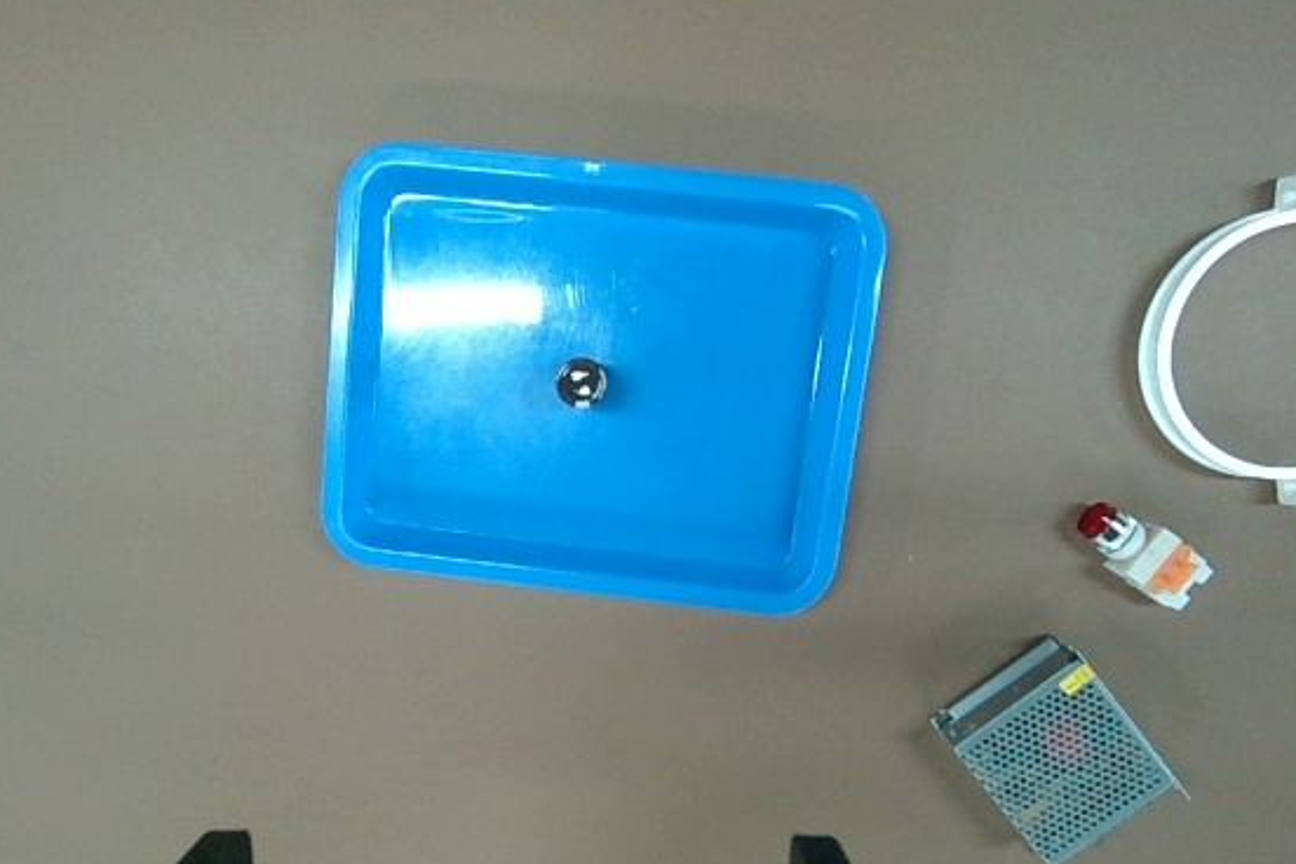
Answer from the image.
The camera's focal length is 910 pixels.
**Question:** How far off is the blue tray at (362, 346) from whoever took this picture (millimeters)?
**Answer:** 586 millimeters from the camera.

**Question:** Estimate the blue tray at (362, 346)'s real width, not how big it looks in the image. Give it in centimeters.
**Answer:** 33.4 centimeters

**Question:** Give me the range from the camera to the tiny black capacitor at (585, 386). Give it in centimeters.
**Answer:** 54.4 centimeters or so.

